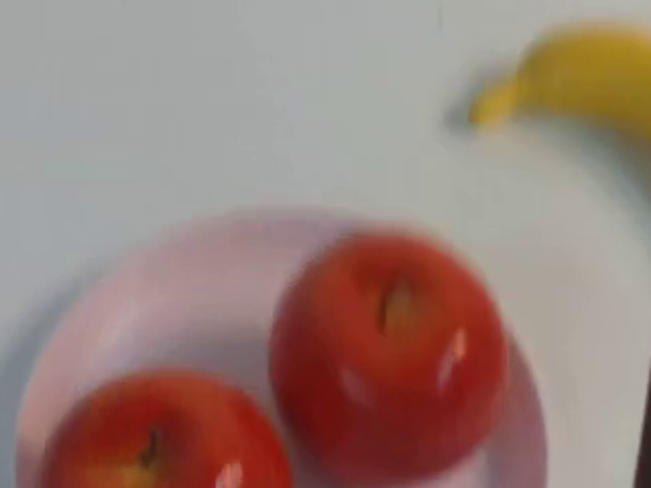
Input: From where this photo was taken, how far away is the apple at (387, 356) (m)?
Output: 0.375 m
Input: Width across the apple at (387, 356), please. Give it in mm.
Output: 77 mm
